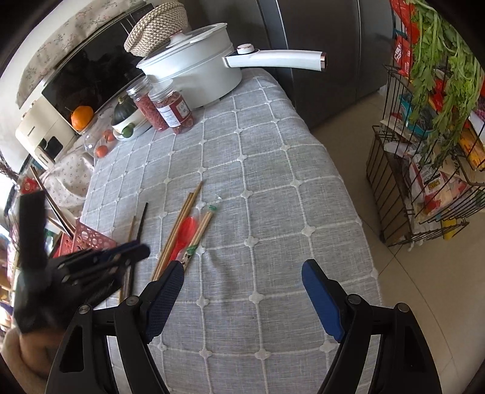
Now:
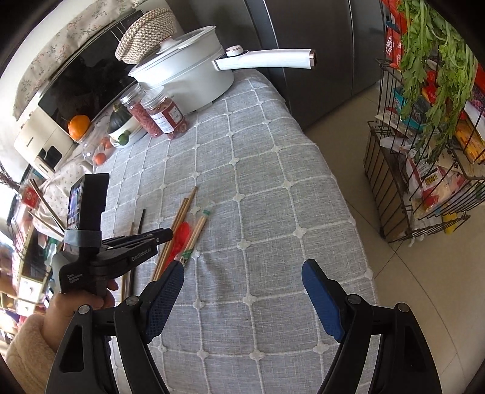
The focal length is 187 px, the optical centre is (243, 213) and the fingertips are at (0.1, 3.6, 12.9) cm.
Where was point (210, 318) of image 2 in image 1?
[214, 317]
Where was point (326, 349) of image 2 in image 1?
[332, 348]
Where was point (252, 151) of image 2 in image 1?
[260, 148]
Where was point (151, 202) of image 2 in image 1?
[154, 195]
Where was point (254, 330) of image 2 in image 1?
[260, 329]
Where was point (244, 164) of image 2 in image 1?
[252, 161]
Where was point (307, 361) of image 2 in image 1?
[313, 360]
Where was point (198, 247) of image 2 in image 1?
[204, 243]
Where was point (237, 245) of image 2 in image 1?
[244, 242]
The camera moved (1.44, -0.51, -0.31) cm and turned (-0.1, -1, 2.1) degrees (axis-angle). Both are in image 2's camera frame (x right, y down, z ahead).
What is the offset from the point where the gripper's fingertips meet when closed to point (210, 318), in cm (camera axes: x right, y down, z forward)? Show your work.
In image 1: (214, 317)
Lens distortion: too large to triangulate
Depth by eye ≈ 20.5 cm
Right of the camera ≈ -4.2 cm
Down from the camera ≈ 13.3 cm
Offset = (right, down, depth) − fingertips = (-4.2, 13.3, 20.5) − (0.1, 3.6, 12.9) = (-4.3, 9.7, 7.6) cm
Between the fingers? no
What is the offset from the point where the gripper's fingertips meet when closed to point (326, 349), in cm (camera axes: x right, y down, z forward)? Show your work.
In image 1: (332, 348)
Lens distortion: too large to triangulate
Depth by eye ≈ 14.6 cm
Right of the camera ≈ 8.9 cm
Down from the camera ≈ 14.7 cm
Offset = (right, down, depth) − fingertips = (8.9, 14.7, 14.6) − (0.1, 3.6, 12.9) = (8.8, 11.1, 1.7) cm
Between the fingers? no
